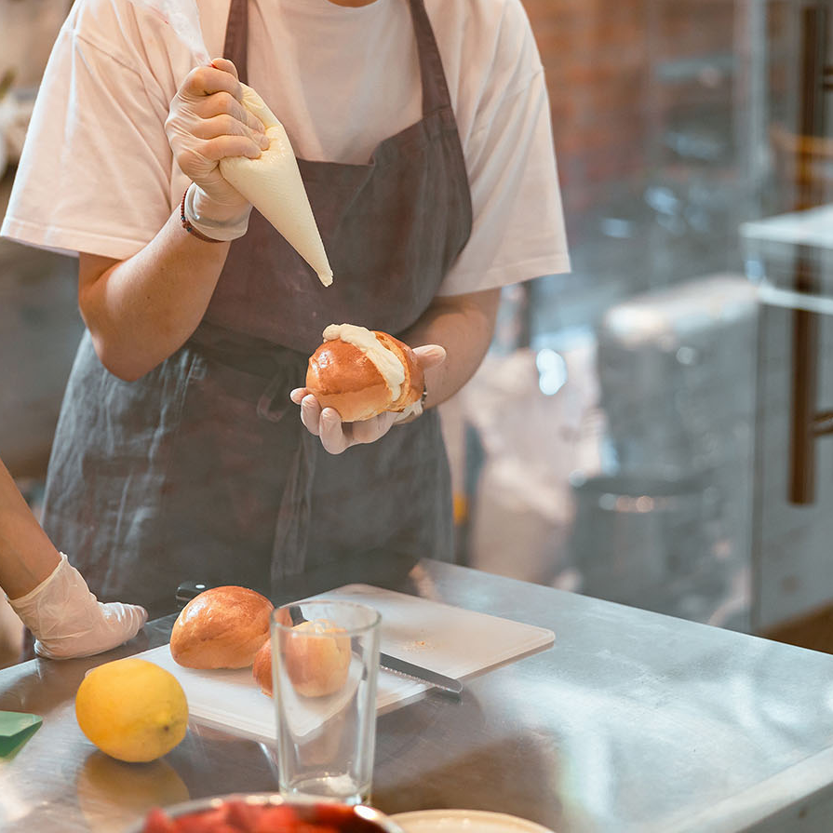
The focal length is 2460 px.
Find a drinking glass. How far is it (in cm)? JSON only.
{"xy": [326, 697], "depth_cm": 177.3}
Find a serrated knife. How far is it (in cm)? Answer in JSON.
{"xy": [382, 654], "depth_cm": 204.8}
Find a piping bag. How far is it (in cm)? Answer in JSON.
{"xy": [242, 173], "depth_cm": 194.9}
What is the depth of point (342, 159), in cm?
213.9
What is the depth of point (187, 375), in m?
2.124
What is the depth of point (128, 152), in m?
2.047
